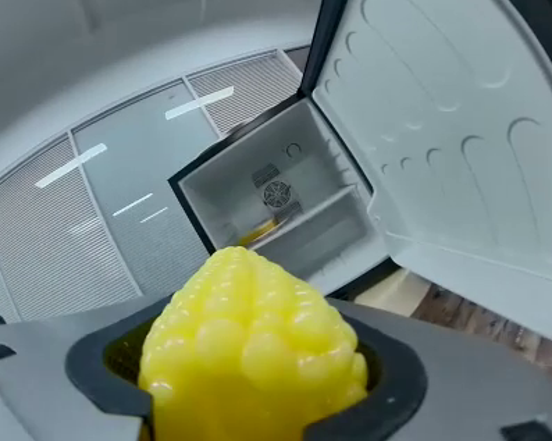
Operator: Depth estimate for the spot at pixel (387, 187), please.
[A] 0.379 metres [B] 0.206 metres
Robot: [A] 0.379 metres
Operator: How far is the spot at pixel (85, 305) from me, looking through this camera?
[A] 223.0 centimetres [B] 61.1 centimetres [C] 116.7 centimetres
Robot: [C] 116.7 centimetres
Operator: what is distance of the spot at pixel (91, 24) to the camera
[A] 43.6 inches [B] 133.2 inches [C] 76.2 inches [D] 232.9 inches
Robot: [A] 43.6 inches
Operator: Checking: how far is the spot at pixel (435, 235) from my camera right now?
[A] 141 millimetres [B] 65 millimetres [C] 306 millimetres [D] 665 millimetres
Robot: [C] 306 millimetres
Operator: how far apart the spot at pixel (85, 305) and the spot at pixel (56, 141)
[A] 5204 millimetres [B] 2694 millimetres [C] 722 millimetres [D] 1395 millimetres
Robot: [D] 1395 millimetres
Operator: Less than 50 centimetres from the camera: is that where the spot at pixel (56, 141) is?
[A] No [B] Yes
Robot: [A] No
